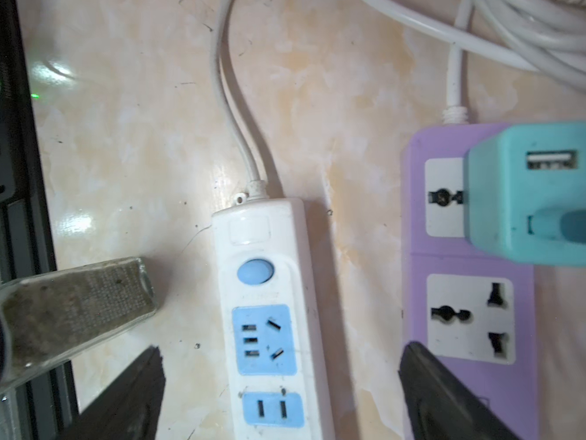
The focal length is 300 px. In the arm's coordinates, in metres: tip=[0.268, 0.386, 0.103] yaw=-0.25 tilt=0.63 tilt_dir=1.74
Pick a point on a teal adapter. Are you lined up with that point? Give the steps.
Teal adapter: pixel (533, 169)
Spot straight below the gripper: (314, 303)
Gap right in the picture: about 0.077 m
Gap up in the picture: about 0.056 m
Picture right, in the arm's axes = (cos(yaw), sin(yaw)) = (cos(-0.25), sin(-0.25)) = (0.969, -0.247)
Picture up, in the arm's axes = (-sin(yaw), cos(yaw)) = (0.247, 0.969)
Move = gap right * picture right + gap up * picture up = 0.077 * (0.969, -0.247) + 0.056 * (0.247, 0.969) = (0.088, 0.035) m
Target = tip + move = (0.268, 0.386) + (0.088, 0.035) = (0.356, 0.421) m
Distance to move = sqrt(0.088^2 + 0.035^2) = 0.095 m
Lined up (within 0.02 m)? 0.095 >= 0.02, so no
